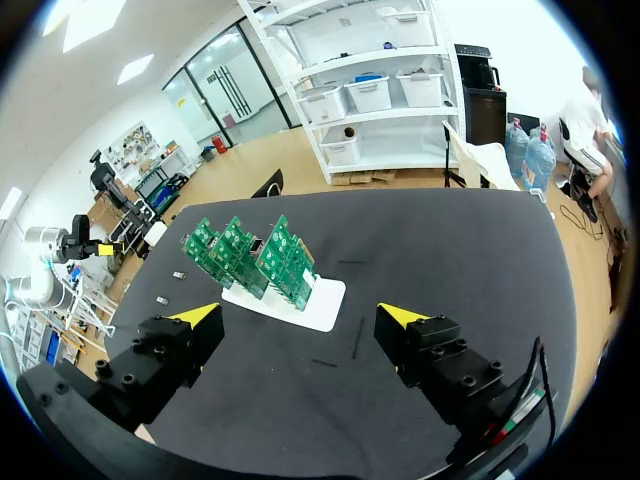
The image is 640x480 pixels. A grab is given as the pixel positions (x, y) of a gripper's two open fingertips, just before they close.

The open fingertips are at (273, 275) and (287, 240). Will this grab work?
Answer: No

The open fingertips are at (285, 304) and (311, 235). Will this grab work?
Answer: No

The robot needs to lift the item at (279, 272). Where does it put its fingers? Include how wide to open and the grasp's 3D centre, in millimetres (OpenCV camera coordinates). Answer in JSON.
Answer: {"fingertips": [[263, 290], [299, 227]], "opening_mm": 85, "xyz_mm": [-26, 26, 225]}

